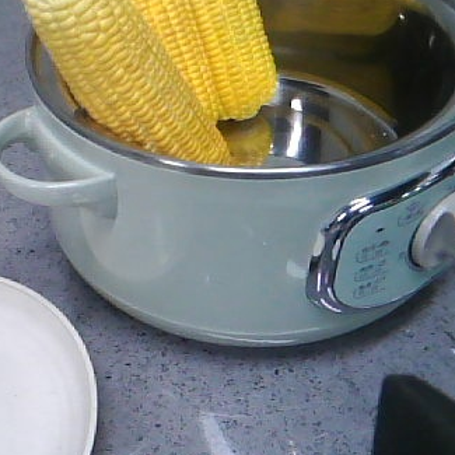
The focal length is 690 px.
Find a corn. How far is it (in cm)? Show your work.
Position in the image: (115, 67)
Opposite edges: (68, 87), (152, 31)
Span in pixels = √((152 − 68)² + (87 − 31)²) = 101 px
True span ≈ 4.5 cm
Depth = focal length × true span / span in pixels = 690 × 4.5 / 101 = 30.7 cm
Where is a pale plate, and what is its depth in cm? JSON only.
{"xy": [0, 360], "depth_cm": 38.0}
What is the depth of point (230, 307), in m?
0.334
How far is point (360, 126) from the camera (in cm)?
44.7
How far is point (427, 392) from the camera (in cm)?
10.9
